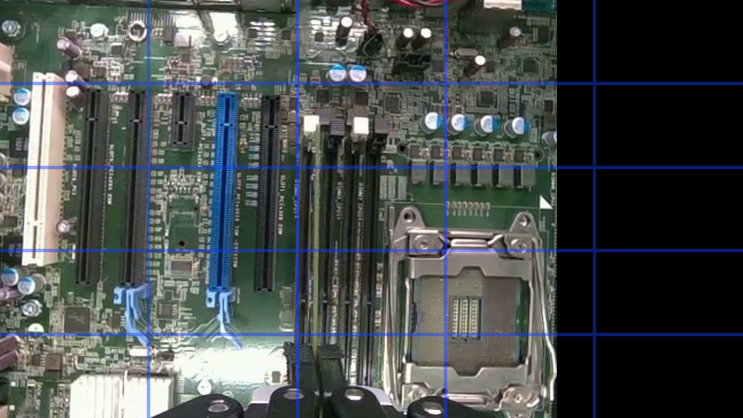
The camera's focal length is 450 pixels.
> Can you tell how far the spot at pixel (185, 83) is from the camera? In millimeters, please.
around 214 millimeters
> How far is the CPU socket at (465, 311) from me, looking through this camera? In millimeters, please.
around 211 millimeters
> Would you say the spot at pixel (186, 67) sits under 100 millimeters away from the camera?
no
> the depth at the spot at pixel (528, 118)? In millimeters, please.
around 212 millimeters
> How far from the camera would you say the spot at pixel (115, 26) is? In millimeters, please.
around 214 millimeters
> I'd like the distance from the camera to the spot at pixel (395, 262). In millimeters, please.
around 212 millimeters
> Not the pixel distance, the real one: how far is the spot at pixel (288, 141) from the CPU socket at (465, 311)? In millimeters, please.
around 115 millimeters
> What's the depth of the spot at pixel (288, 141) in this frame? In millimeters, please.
around 213 millimeters
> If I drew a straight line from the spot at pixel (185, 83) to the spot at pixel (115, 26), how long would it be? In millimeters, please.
around 43 millimeters
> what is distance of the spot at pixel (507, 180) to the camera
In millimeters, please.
around 209 millimeters
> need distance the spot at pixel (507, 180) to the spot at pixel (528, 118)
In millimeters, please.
around 33 millimeters
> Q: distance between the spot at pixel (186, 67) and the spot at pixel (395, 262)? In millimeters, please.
around 135 millimeters
